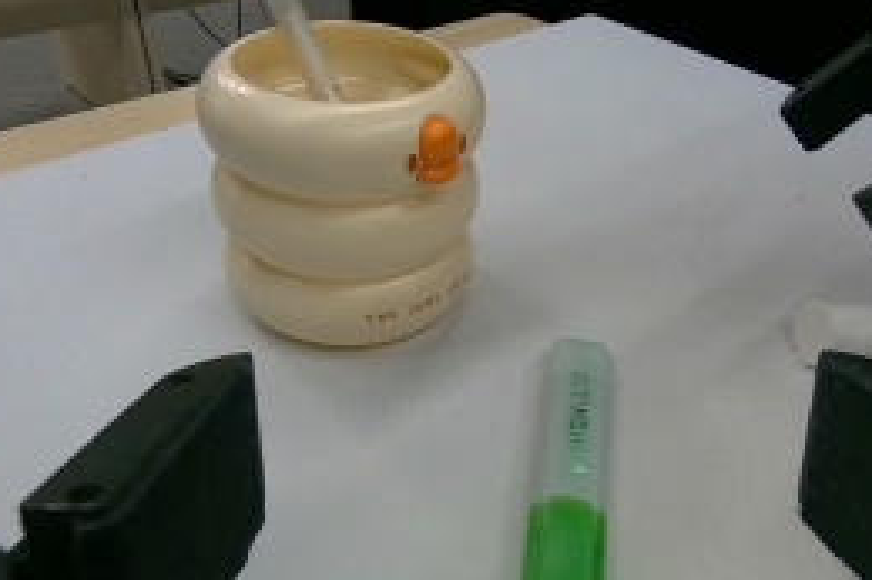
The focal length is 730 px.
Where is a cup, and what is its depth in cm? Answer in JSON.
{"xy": [343, 192], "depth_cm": 24.1}
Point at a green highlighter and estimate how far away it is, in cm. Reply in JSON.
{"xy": [561, 568], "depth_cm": 20.9}
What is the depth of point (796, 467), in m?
0.26
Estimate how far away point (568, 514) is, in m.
0.22
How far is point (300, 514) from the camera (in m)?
0.23
